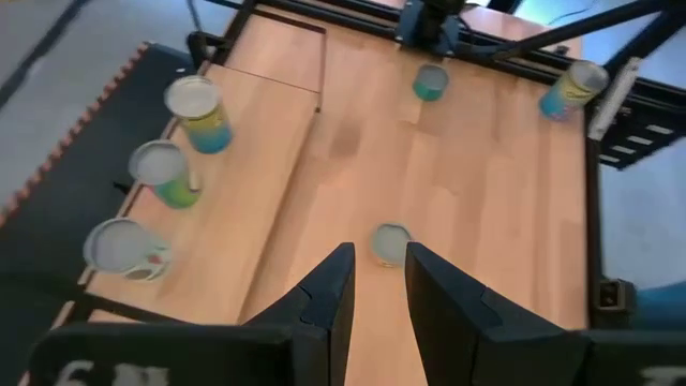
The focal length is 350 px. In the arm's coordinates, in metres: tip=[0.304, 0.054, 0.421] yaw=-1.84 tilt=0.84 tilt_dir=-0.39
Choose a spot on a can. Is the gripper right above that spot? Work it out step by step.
Can: at (191, 94)
Going straight down, the gripper lands at: (314, 351)
Error right in the image ≈ -0.185 m
Error up in the image ≈ 0.303 m
Image right, in the arm's axes = (cos(yaw), sin(yaw)) = (cos(-1.84), sin(-1.84)) = (-0.266, -0.964)
Image up, in the arm's axes = (-sin(yaw), cos(yaw)) = (0.964, -0.266)
Move = error right × image right + error up × image up = -0.185 × (-0.266, -0.964) + 0.303 × (0.964, -0.266) = (0.341, 0.098) m
Target = tip + move = (0.304, 0.054) + (0.341, 0.098) = (0.645, 0.152) m
Distance to move = √(0.341² + 0.098²) = 0.355 m
Lined up (within 0.02 m)? 0.355 ≥ 0.02, so no
